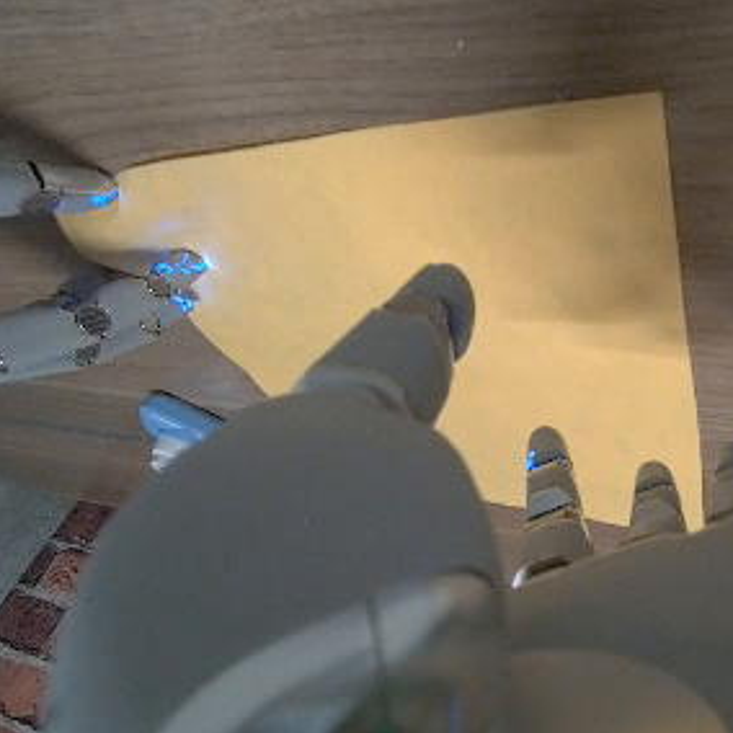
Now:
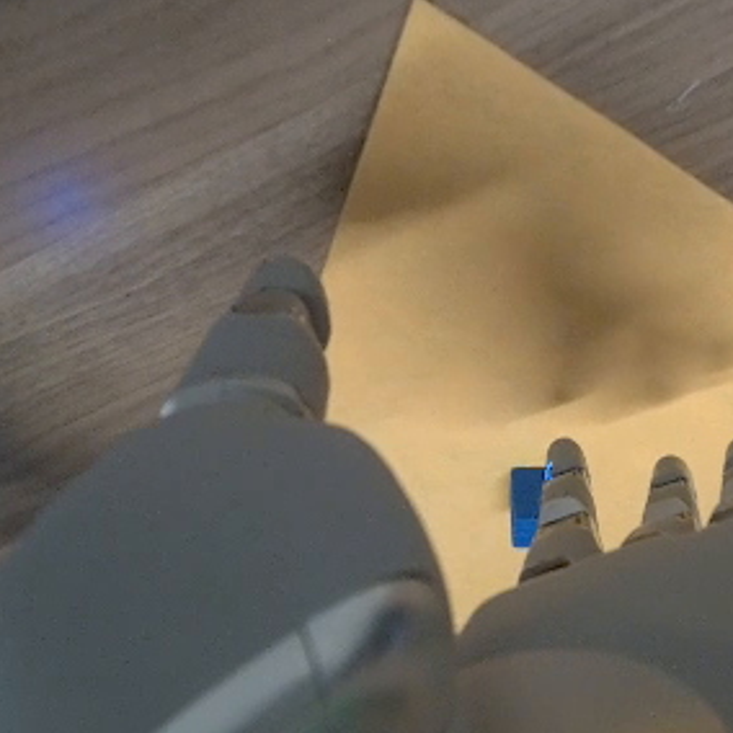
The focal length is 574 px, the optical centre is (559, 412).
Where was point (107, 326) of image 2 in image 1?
[39, 20]
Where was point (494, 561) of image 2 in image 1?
hidden
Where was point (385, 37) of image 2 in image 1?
out of view
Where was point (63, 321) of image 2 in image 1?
out of view
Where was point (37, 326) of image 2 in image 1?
out of view
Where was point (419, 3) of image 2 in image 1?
out of view
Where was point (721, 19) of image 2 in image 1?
out of view
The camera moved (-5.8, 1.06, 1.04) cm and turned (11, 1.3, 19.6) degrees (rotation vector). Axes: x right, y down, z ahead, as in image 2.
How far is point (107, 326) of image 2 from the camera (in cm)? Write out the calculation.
Match in image 1: (39, 20)
Lens distortion: small, but non-square pixels can throw off triangulation
Depth by eye ≈ 21.8 cm
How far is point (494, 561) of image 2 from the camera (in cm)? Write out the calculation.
Match in image 1: hidden, so can't triangulate
Depth by eye ≈ 35.7 cm
